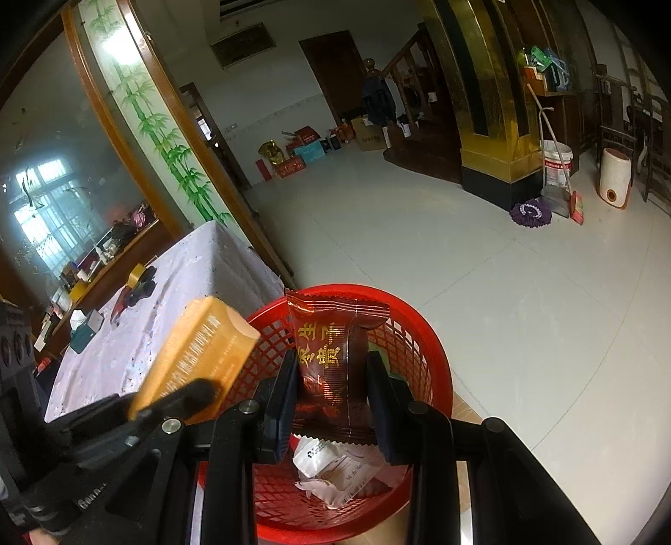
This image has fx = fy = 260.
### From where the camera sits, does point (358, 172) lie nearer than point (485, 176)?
No.

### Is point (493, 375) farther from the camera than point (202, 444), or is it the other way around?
Point (493, 375) is further.

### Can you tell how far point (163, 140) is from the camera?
I'd say 79 centimetres.

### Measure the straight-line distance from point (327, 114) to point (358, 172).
Looks like 206 centimetres.

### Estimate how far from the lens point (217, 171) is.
It's about 84 centimetres away.

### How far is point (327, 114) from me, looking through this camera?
About 391 centimetres.

